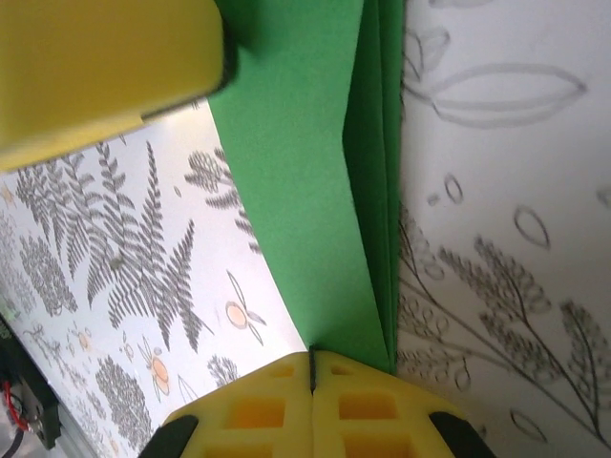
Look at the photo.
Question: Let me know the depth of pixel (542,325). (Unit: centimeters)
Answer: 6.0 cm from the camera.

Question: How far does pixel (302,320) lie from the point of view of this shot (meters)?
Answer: Depth: 0.090 m.

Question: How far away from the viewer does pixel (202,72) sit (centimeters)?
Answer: Around 6.3 cm.

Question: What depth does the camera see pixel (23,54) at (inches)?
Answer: 1.7 in or so.

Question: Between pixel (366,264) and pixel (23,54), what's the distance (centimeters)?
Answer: It's about 6.0 cm.

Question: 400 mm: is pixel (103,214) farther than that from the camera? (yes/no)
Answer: No

